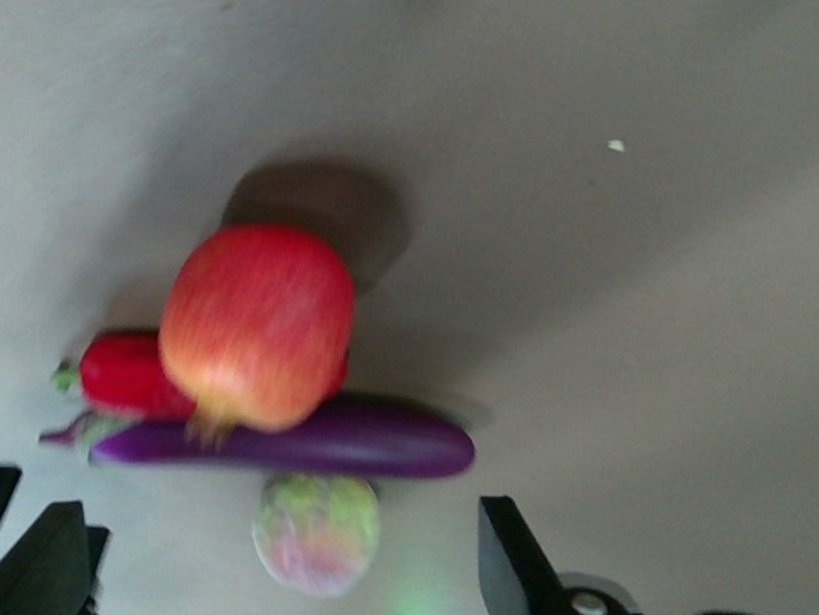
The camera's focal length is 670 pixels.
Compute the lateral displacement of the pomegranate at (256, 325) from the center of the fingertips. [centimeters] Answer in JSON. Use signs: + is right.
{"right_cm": -1.3}
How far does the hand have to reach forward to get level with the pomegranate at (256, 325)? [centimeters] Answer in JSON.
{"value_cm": 7.3}
